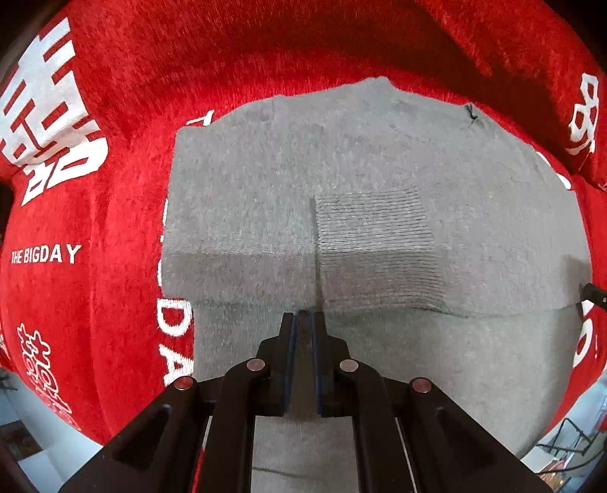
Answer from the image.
how far is the point at (351, 249) from the point at (310, 260) in real life
Options: 25 mm | 79 mm | 45 mm | 140 mm
Answer: 25 mm
Checking: how far is the point at (284, 333) from my camera right now?
Options: 62 mm | 99 mm
Answer: 99 mm
Given 100 mm, is the point at (202, 202) nearer the camera than that?
Options: No | Yes
Answer: No
What is the depth value of the point at (134, 381)?
Options: 153 mm | 282 mm
Answer: 153 mm
depth of the point at (310, 260)
Options: 51 mm | 137 mm | 31 mm | 84 mm
Answer: 137 mm
